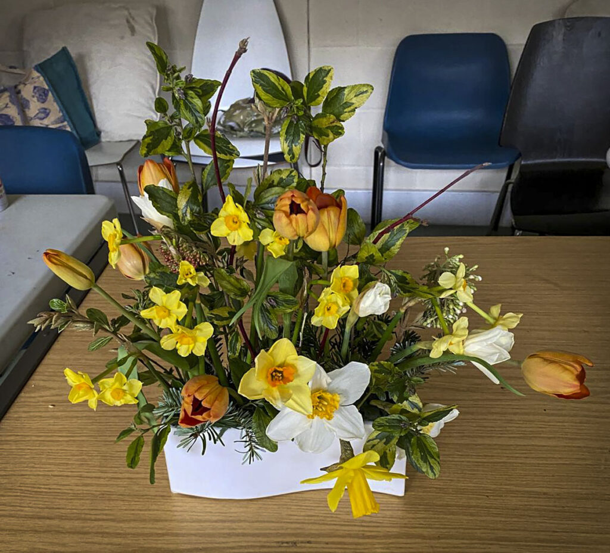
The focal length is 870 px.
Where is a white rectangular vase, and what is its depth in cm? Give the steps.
Location: (258, 472)
Opposite edges: (167, 467), (403, 472)
Apparent span = sqrt((403 - 167)**2 + (472 - 467)**2) = 236 px
Real span ~ 25.1 cm
Distance = focal length * real span / apparent span = 870 * 25.1 / 236 = 92.5 cm
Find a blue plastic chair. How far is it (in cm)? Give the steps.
Location: (444, 106)
Opposite edges: (374, 225), (488, 33)
Apparent span = sqrt((488 - 374)**2 + (225 - 33)**2) = 223 px
Real span ~ 71.5 cm
Distance = focal length * real span / apparent span = 870 * 71.5 / 223 = 278.9 cm
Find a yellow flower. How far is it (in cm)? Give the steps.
Location: (355, 483)
Opposite edges: (302, 483), (403, 475)
Apparent span = sqrt((403 - 302)**2 + (483 - 475)**2) = 101 px
Real span ~ 8.9 cm
Distance = focal length * real span / apparent span = 870 * 8.9 / 101 = 76.7 cm
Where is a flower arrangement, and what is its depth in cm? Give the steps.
Location: (283, 301)
Opposite edges: (133, 199), (582, 395)
Apparent span = sqrt((582 - 133)**2 + (395 - 199)**2) = 490 px
Real span ~ 43.1 cm
Distance = focal length * real span / apparent span = 870 * 43.1 / 490 = 76.5 cm
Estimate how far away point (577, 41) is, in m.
2.350
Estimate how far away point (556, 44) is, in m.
2.359
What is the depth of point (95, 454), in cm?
103.0
